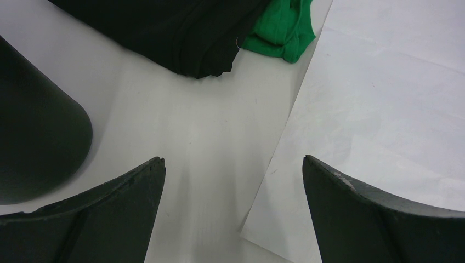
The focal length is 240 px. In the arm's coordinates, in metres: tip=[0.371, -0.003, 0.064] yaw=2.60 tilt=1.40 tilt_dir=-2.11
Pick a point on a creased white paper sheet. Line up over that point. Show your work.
Creased white paper sheet: pixel (376, 120)
Going straight down, the gripper lands at: (233, 186)
Offset right in the image ≈ 0.138 m
Offset up in the image ≈ 0.063 m
Image right, in the arm's axes = (cos(yaw), sin(yaw)) = (cos(2.60), sin(2.60)) = (-0.857, 0.516)
Image up, in the arm's axes = (-sin(yaw), cos(yaw)) = (-0.516, -0.857)
Move = offset right × image right + offset up × image up = 0.138 × (-0.857, 0.516) + 0.063 × (-0.516, -0.857) = (-0.151, 0.017) m
Target = tip + move = (0.371, -0.003) + (-0.151, 0.017) = (0.220, 0.014) m
Length of the move = √((-0.151)² + 0.017²) = 0.152 m
Lined up to begin with (within 0.02 m)? 0.152 ≥ 0.02, so no
